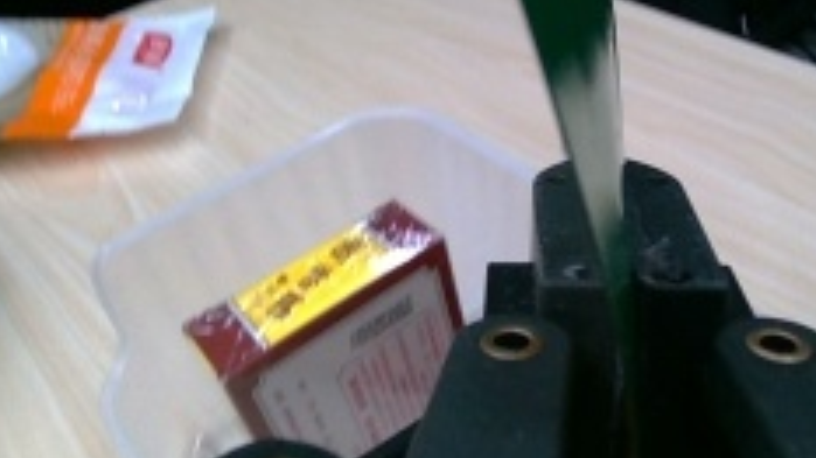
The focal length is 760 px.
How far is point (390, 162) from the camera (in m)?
0.302
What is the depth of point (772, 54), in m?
0.477
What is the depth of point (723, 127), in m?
0.420
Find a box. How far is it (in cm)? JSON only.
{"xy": [327, 340], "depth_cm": 17.2}
